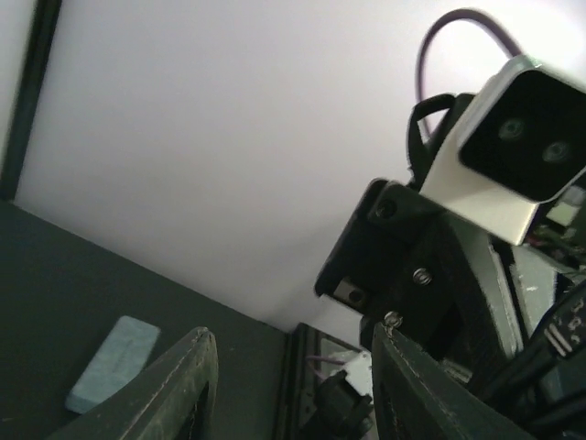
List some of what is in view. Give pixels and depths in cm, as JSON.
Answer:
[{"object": "blue-grey case", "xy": [115, 362], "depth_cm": 49.7}]

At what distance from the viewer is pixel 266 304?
2.827 feet

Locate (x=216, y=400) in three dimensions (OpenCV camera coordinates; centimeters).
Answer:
(-12.2, 28.0, 56.4)

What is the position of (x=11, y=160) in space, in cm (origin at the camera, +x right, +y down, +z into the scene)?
(-60.7, -13.3, 76.3)

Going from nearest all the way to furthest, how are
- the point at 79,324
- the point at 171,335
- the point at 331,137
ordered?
the point at 79,324, the point at 171,335, the point at 331,137

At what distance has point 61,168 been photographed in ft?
2.578

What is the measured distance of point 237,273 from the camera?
83.9 cm

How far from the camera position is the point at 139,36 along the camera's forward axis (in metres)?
0.687

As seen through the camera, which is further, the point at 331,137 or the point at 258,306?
the point at 258,306

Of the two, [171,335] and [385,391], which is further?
[171,335]

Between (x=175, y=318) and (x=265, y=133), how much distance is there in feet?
1.317

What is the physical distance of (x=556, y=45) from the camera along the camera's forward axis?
63.5cm

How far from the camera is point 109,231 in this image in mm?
826

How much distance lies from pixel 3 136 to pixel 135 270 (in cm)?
39.0

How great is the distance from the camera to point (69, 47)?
2.307ft

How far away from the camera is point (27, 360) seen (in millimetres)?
478

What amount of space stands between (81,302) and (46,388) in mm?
166
